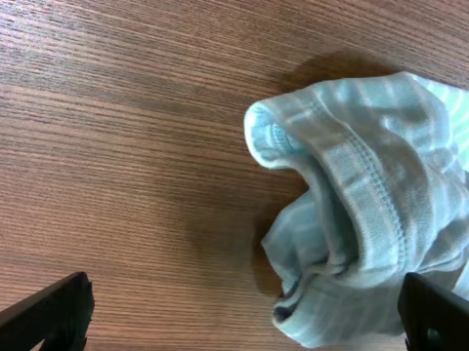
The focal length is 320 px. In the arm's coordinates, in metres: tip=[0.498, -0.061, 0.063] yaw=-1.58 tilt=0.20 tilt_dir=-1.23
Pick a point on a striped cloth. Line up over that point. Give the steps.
Striped cloth: at (411, 154)
Going straight down, the gripper lands at: (220, 189)
Gap right in the image ≈ 0.071 m
Gap up in the image ≈ 0.029 m
Image right, in the arm's axes = (cos(yaw), sin(yaw)) = (cos(-1.58), sin(-1.58)) = (-0.009, -1.000)
Image up, in the arm's axes = (-sin(yaw), cos(yaw)) = (1.000, -0.009)
Move = gap right · image right + gap up · image up = 0.071 · (-0.009, -1.000) + 0.029 · (1.000, -0.009) = (0.028, -0.071) m
New position = tip + move = (0.498, -0.061) + (0.028, -0.071) = (0.526, -0.132) m
Distance to move = √(0.028² + (-0.071)²) = 0.076 m
Lined up before moving (within 0.02 m)? 0.076 ≥ 0.02, so no
